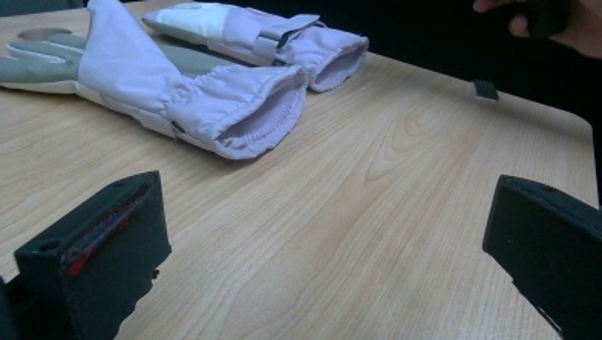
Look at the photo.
Relative to the camera, pixel (382, 187) sits at a depth of twenty-one centimetres.
Pixel (495, 120) lies at a distance from the palm-up glove at (161, 86) of about twenty-eight centimetres.
From the look of it, the palm-up glove at (161, 86) is twenty-two centimetres from the camera.
The depth of pixel (495, 120) is thirty centimetres.
Pixel (297, 120) is at a depth of twenty-seven centimetres.
